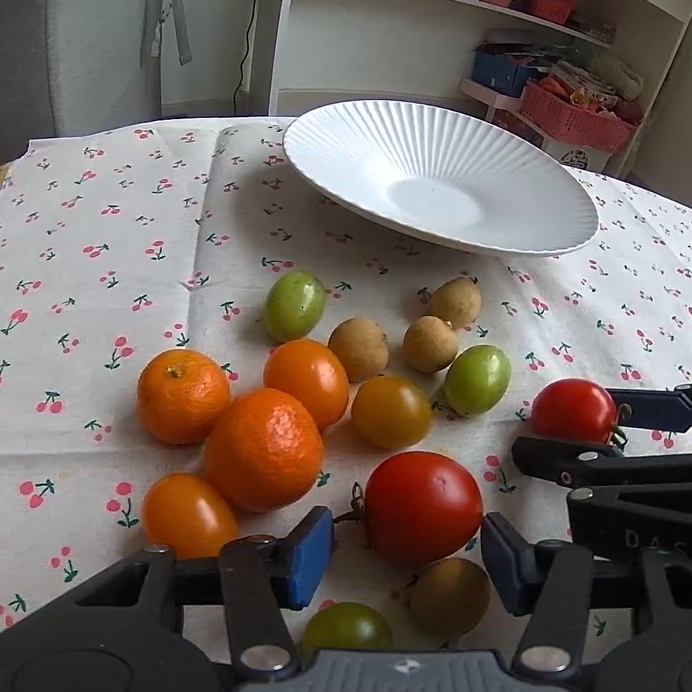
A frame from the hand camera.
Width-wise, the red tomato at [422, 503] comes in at 0.04 meters.
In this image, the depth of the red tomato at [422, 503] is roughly 0.14 meters.
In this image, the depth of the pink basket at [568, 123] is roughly 0.98 meters.
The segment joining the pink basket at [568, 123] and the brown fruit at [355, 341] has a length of 1.12 meters.
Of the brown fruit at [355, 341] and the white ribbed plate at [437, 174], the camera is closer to the brown fruit.
